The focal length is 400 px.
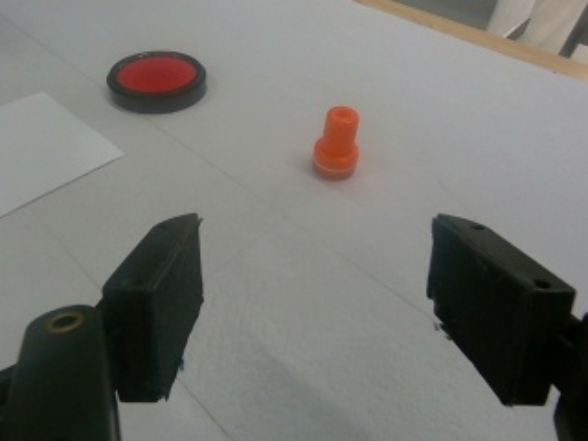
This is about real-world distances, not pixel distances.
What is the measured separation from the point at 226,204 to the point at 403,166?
112 mm

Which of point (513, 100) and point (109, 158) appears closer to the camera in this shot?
point (109, 158)

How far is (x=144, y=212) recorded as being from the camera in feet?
0.669

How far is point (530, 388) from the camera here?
73 mm

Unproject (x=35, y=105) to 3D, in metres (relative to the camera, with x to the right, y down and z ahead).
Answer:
(-0.176, -0.078, 0.264)

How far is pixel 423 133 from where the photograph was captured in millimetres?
275

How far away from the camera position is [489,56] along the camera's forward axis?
0.371 metres

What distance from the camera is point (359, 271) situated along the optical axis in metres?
0.190

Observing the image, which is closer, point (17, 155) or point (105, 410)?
point (105, 410)

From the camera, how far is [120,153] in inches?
9.25

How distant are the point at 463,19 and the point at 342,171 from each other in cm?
166.1

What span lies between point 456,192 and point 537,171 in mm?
64

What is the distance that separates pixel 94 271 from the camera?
0.177 meters

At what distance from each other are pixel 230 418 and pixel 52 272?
0.104 meters

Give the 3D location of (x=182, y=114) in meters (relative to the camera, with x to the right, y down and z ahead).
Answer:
(-0.076, -0.072, 0.268)

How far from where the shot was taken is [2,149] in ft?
0.754

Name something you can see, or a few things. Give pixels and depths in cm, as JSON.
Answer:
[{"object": "small orange stamp-like peg", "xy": [337, 142], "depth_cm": 22.0}]

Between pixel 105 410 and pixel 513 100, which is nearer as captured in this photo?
pixel 105 410
